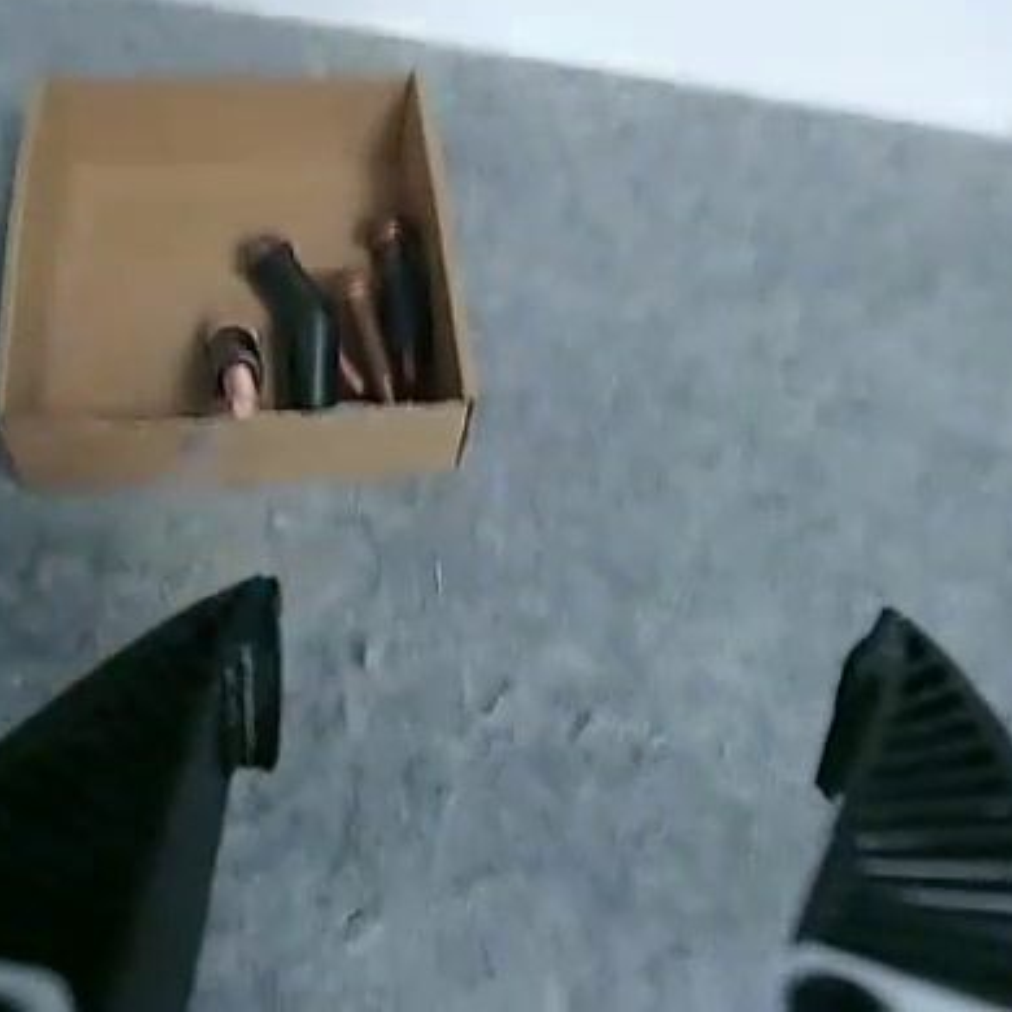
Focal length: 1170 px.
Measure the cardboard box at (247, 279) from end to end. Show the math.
Actual size ~ 15.1 cm
Opposite edges: (1, 283), (455, 277)
Apparent size = sqrt((455 - 1)**2 + (283 - 277)**2) = 454 px
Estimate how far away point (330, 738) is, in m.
0.354
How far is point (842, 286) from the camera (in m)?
0.459
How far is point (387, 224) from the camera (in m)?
0.447
